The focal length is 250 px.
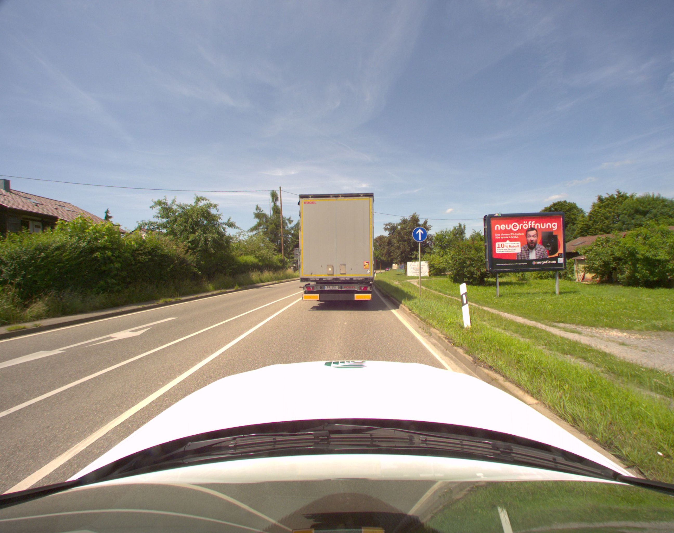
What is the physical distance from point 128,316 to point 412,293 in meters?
10.7

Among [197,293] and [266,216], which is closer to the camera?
[197,293]

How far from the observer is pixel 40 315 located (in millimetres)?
7393

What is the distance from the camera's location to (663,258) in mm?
12448

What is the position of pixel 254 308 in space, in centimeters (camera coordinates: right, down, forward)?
(-323, 159, 934)

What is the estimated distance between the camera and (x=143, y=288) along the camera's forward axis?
37.4 ft

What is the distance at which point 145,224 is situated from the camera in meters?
16.1

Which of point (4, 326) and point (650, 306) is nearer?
point (4, 326)

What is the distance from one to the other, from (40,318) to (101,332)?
3.36 meters

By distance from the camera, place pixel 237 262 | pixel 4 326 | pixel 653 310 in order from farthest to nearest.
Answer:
pixel 237 262 → pixel 653 310 → pixel 4 326

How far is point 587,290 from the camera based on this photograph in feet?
44.7

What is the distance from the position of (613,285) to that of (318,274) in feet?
58.8

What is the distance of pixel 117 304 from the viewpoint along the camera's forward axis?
9640mm

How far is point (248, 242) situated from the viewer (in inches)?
1072

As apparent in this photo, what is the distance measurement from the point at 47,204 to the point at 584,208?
8099 cm

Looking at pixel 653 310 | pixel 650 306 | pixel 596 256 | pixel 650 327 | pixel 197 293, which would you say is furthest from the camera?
pixel 596 256

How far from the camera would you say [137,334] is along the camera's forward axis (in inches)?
233

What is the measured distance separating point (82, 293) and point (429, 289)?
1852 cm

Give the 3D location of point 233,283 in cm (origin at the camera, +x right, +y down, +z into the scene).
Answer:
(-789, 130, 1842)

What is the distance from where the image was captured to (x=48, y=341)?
5430 millimetres

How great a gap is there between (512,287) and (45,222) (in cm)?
4166

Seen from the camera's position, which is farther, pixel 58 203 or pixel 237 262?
pixel 58 203

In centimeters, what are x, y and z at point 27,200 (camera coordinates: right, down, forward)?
(-3101, -628, 2490)
